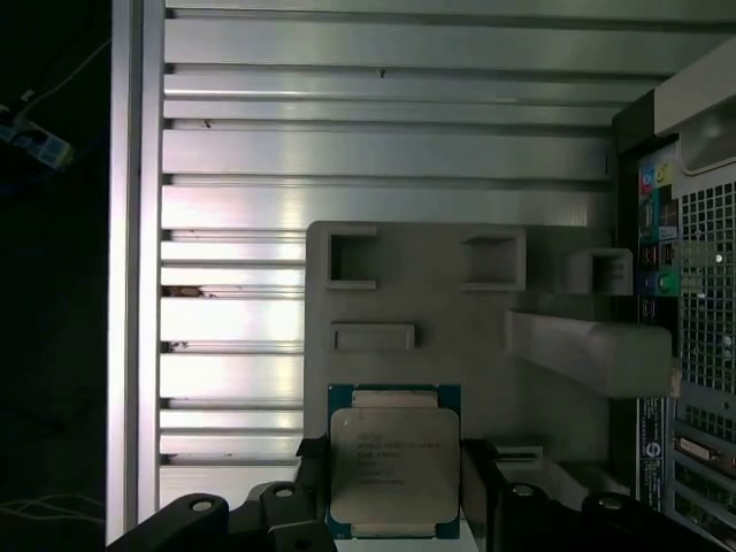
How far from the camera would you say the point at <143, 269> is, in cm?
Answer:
31.9 cm
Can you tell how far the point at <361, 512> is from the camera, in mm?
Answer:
144 mm
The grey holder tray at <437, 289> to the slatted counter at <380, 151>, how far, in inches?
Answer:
4.2 in
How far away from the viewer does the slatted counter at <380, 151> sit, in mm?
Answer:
324 mm
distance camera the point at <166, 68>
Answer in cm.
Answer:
32.2 cm
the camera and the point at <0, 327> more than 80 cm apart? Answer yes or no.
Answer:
yes
